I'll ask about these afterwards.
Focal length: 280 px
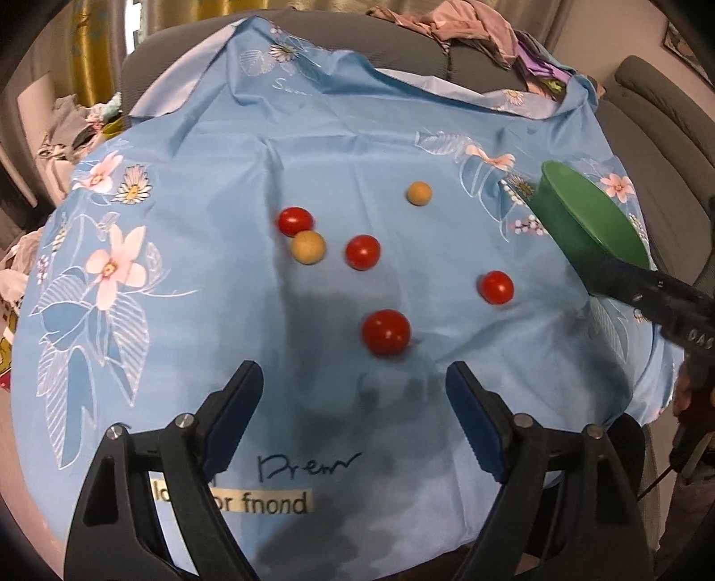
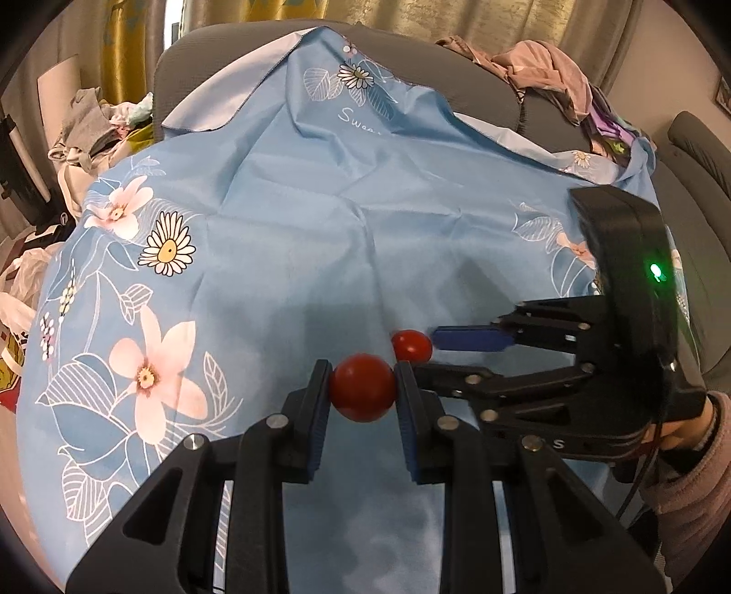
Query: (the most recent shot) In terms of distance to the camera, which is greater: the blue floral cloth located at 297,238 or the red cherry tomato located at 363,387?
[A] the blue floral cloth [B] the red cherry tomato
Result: [A]
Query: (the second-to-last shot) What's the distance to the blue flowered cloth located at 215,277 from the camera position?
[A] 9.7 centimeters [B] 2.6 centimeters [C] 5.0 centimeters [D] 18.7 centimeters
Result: [D]
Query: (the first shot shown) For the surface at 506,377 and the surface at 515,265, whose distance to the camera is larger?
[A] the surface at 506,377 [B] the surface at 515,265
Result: [B]
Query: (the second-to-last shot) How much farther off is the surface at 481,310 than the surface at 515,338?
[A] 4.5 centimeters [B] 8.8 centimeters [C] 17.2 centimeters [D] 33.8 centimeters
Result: [A]
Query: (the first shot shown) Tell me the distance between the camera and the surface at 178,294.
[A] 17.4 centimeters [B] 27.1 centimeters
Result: [A]
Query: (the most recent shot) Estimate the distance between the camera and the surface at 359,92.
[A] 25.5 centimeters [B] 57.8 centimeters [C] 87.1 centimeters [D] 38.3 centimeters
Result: [D]
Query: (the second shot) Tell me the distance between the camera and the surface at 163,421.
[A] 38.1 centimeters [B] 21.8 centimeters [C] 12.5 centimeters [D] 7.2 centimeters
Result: [C]
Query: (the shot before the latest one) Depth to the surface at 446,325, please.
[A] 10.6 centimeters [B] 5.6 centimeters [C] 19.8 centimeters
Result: [C]
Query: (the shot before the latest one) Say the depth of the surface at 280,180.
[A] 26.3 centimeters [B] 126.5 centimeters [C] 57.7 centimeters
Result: [A]
